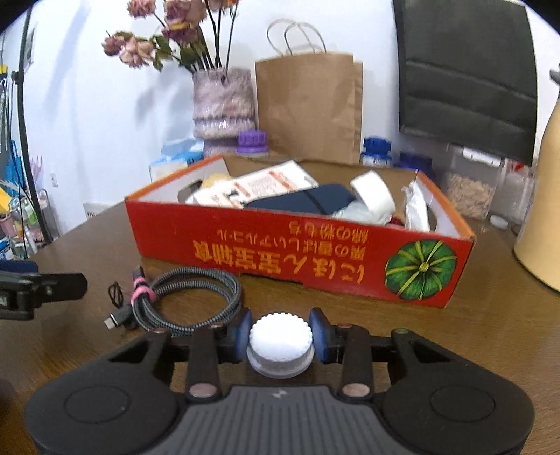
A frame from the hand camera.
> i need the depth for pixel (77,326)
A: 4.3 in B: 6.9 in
B
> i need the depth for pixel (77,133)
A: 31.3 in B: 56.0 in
A
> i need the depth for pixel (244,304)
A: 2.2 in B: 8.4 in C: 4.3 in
B
